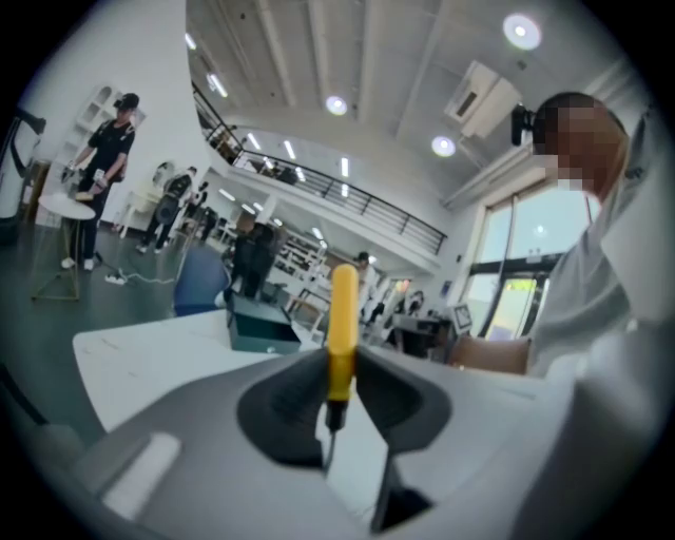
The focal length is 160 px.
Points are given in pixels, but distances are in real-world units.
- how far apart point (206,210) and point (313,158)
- The real-world distance between point (206,210) and point (313,158) is approximately 5.04 meters.
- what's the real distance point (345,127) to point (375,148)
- The vector from point (345,127) to point (375,148) has a length of 1.38 meters.
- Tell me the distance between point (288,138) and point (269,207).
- A string stretched from point (288,138) to point (269,207) would measure 3.64 meters.
